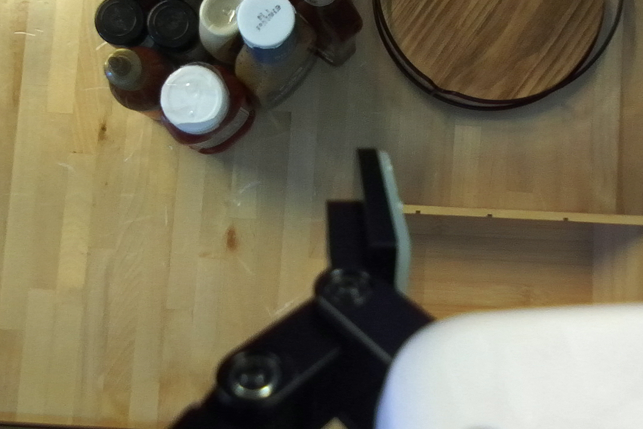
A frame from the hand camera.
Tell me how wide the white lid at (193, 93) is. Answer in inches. 2.2 in or so.
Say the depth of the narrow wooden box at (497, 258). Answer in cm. Close to 62.7 cm.
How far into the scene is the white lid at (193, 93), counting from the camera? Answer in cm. Its depth is about 49.4 cm.
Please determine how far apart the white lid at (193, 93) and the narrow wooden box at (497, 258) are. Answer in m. I'd say 0.347 m.
